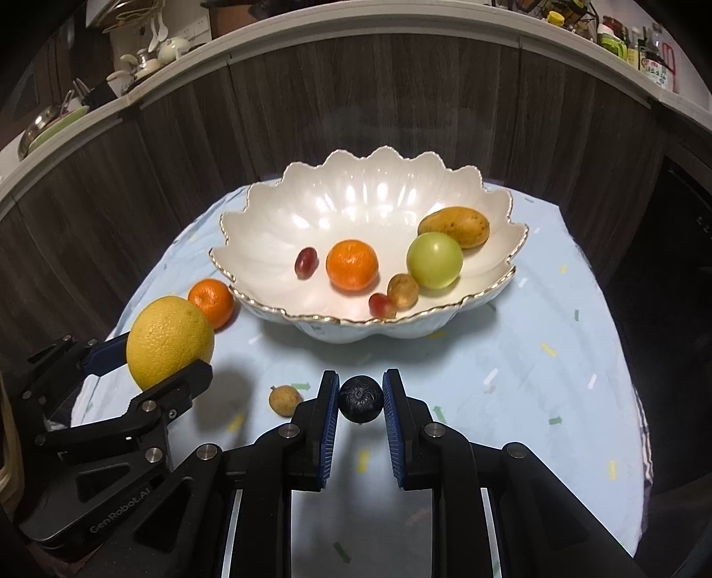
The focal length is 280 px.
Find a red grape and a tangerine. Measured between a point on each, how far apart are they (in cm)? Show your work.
Red grape: pixel (307, 262), depth ≈ 25.4 cm
Tangerine: pixel (352, 262), depth ≈ 22.3 cm
Difference across the image ≈ 4.3 cm
Depth difference = 25.4 - 22.3 = 3.1 cm
Distance = √(difference across the image² + depth difference²) = √(4.3² + 3.1²) = 5.3 cm
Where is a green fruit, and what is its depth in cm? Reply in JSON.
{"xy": [434, 259], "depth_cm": 20.9}
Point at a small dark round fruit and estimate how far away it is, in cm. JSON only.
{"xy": [362, 394], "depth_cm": 11.2}
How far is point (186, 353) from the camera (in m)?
0.122
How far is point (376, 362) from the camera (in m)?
0.204
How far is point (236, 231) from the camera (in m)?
0.248
